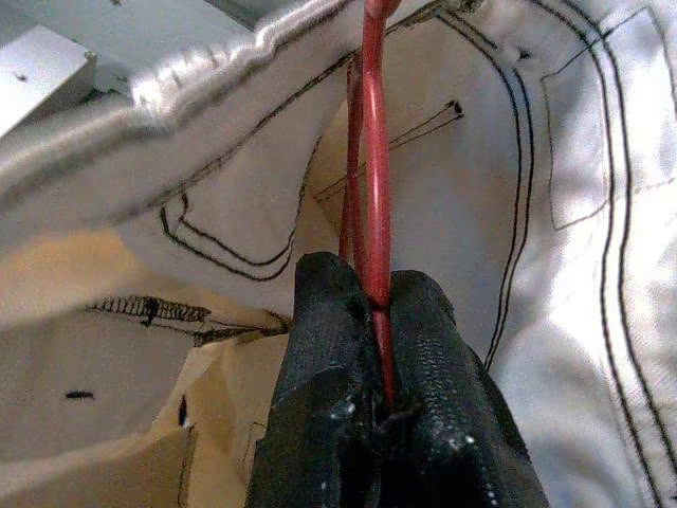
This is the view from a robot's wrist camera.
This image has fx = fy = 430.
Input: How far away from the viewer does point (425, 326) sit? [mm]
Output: That's 69 millimeters.
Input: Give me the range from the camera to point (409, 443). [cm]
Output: 5.8 centimeters.
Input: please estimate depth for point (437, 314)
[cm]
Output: The camera is 7.2 centimeters from point (437, 314).
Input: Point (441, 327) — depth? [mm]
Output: Around 69 millimeters.
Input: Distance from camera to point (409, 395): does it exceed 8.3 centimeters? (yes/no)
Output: No
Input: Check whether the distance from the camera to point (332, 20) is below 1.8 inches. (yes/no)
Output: No
